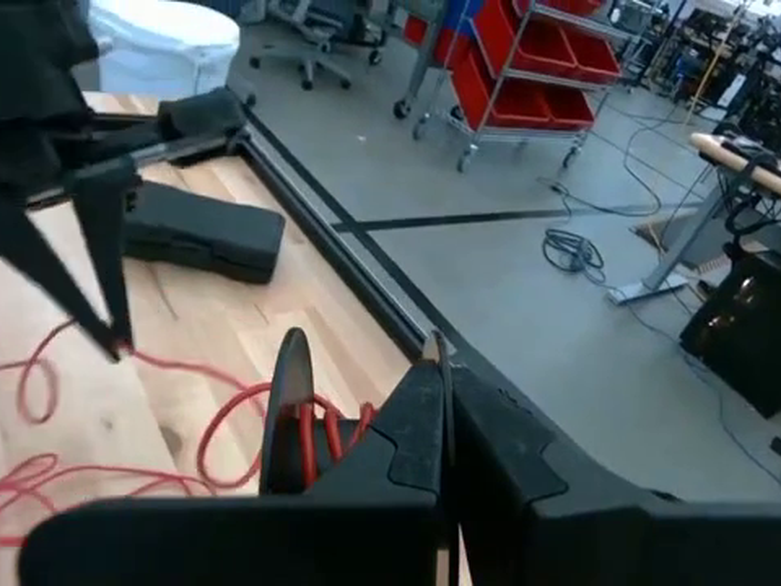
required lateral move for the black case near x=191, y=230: left
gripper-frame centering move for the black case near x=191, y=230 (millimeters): 202 to the left, 60 down
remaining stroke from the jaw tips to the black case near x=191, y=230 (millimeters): 387
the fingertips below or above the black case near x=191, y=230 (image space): below
